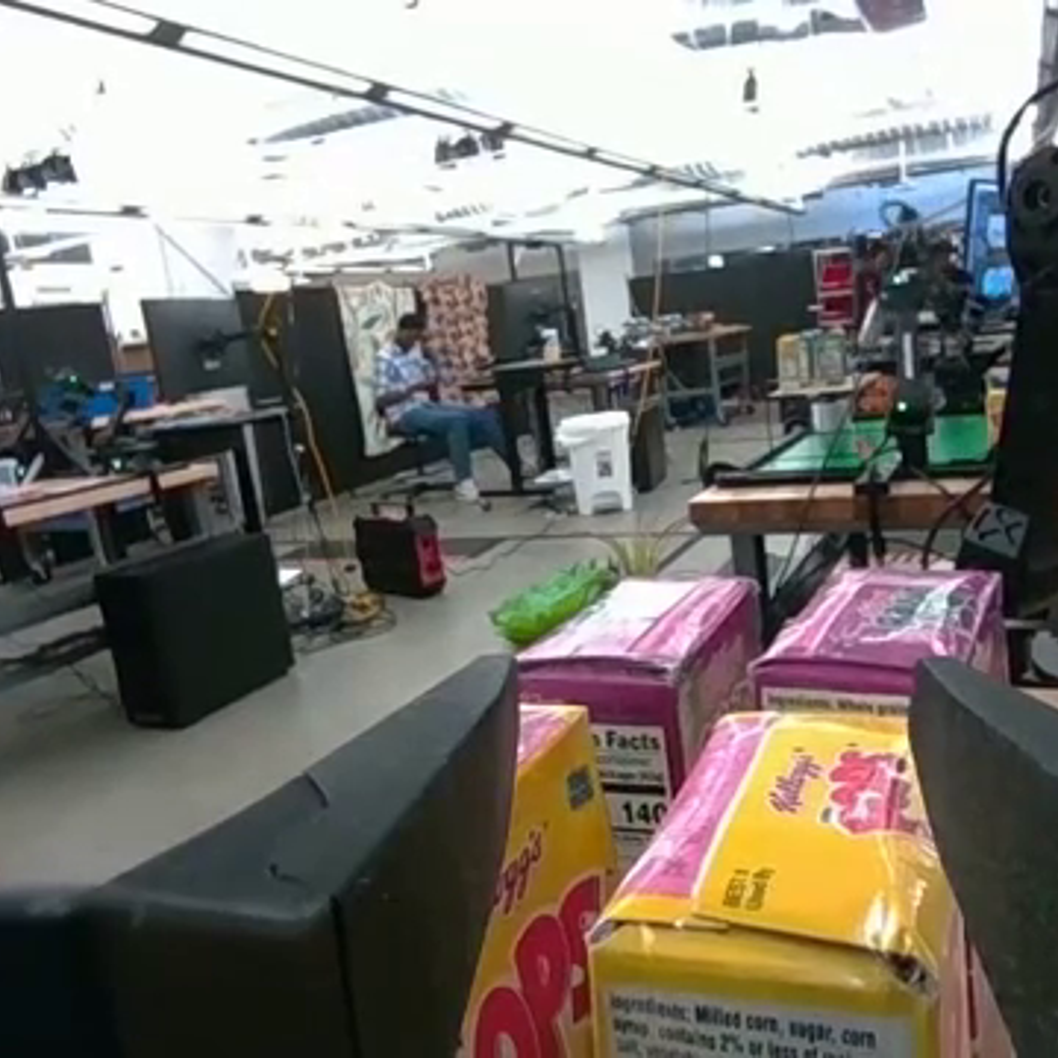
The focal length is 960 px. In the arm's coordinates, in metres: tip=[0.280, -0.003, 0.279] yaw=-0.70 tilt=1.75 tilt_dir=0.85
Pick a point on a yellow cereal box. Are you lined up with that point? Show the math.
Yellow cereal box: pixel (774, 941)
Where the gripper would land, going straight down: (748, 927)
Offset right in the picture ~ 0.003 m
Offset up in the picture ~ -0.001 m
Picture right, in the arm's axes = (cos(yaw), sin(yaw)) = (cos(-0.70), sin(-0.70)) = (0.765, -0.644)
Picture up, in the arm's axes = (-sin(yaw), cos(yaw)) = (0.644, 0.765)
Move = offset right * picture right + offset up * picture up = 0.003 * (0.765, -0.644) + (-0.001) * (0.644, 0.765) = (0.002, -0.003) m
New position = tip + move = (0.280, -0.003) + (0.002, -0.003) = (0.282, -0.006) m
Length of the move = sqrt(0.002**2 + (-0.003)**2) = 0.004 m
Lined up (within 0.02 m)? 0.004 < 0.02, so yes
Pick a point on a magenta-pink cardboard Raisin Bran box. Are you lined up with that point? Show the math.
Magenta-pink cardboard Raisin Bran box: pixel (645, 659)
Where the gripper would land, going straight down: (748, 927)
Offset right in the picture ~ -0.012 m
Offset up in the picture ~ 0.123 m
Picture right, in the arm's axes = (cos(yaw), sin(yaw)) = (cos(-0.70), sin(-0.70)) = (0.765, -0.644)
Picture up, in the arm's axes = (-sin(yaw), cos(yaw)) = (0.644, 0.765)
Move = offset right * picture right + offset up * picture up = -0.012 * (0.765, -0.644) + 0.123 * (0.644, 0.765) = (0.070, 0.102) m
New position = tip + move = (0.280, -0.003) + (0.070, 0.102) = (0.350, 0.099) m
Length of the move = sqrt(0.070**2 + 0.102**2) = 0.124 m
Lined up (within 0.02 m)? 0.124 >= 0.02, so no
